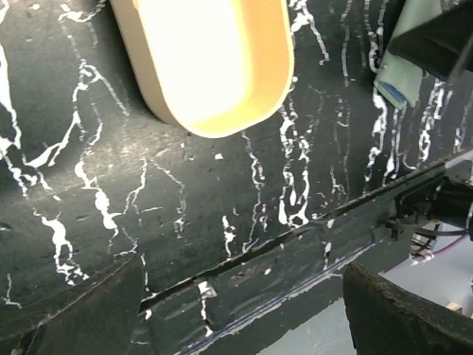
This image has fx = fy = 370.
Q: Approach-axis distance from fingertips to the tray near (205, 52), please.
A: 6.8 in
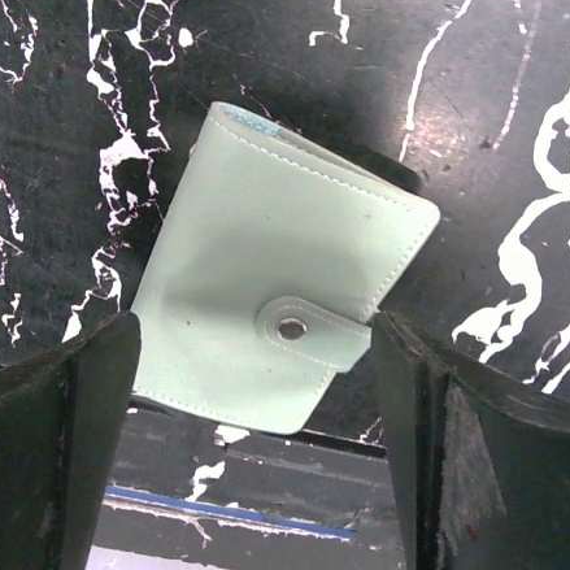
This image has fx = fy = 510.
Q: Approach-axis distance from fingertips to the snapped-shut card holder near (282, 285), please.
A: 0.6 in
